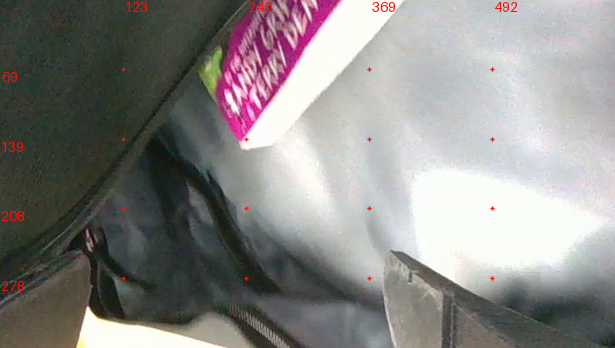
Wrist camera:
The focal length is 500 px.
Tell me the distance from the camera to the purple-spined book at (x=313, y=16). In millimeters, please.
I'd say 205 millimeters.

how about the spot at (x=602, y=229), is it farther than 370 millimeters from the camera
no

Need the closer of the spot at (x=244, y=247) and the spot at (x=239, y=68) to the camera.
Pretty sure it's the spot at (x=239, y=68).

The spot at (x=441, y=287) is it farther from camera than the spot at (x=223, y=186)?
no

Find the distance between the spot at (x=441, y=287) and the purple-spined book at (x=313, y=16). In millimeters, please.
My estimate is 131 millimeters.

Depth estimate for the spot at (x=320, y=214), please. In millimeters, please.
260 millimeters or so.

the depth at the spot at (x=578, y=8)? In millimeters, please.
The camera is 173 millimeters from the spot at (x=578, y=8).

